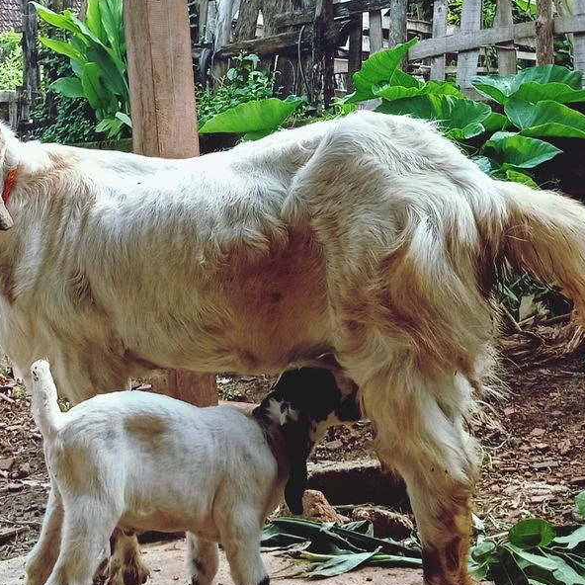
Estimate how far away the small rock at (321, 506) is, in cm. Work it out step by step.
Opposite edges: (302, 516), (342, 516)
Actual size ≈ 15.1 cm
Apparent size = 342 − 302 = 40 px
Focal length ≈ 1000 px
Distance from the camera = focal length × actual size / apparent size = 1000 × 15.1 / 40 = 377.5 cm
